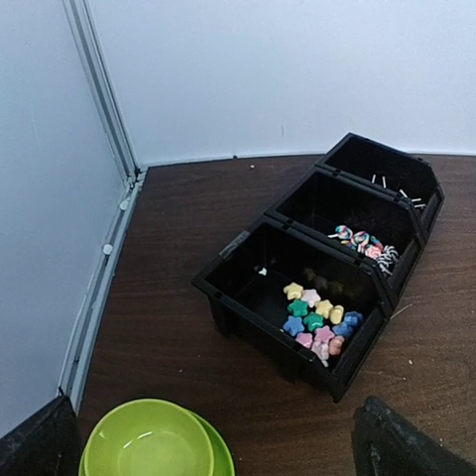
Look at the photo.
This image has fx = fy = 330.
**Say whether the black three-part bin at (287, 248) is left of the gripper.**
Nope

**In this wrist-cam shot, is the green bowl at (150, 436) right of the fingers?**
Nope

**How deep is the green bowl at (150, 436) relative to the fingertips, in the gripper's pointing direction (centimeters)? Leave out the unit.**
12

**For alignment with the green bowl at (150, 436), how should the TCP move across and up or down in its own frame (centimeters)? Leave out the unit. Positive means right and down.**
(-6, 20)

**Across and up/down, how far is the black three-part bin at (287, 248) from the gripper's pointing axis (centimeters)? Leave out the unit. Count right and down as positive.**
(8, 7)

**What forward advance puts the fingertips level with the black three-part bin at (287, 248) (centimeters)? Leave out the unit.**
28

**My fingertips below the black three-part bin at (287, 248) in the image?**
Yep

